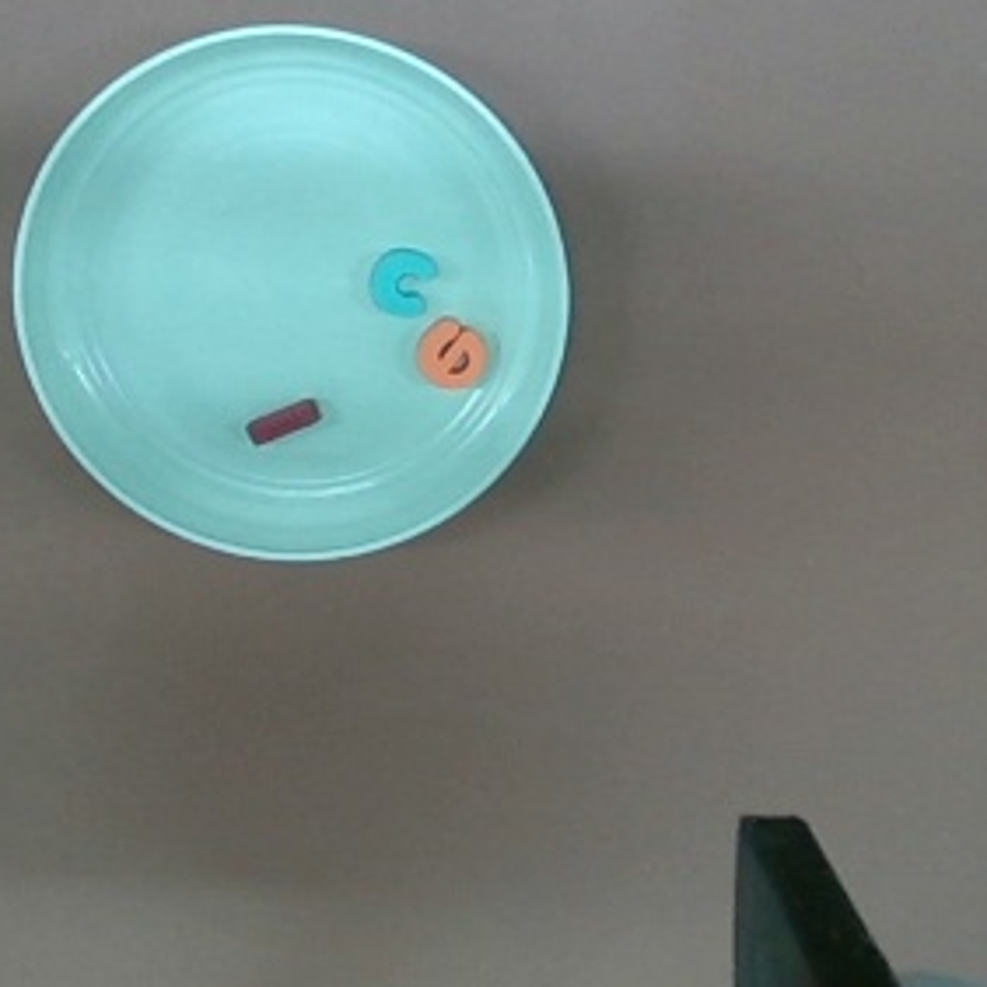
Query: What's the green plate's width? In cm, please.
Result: Best guess: 19.7 centimetres.
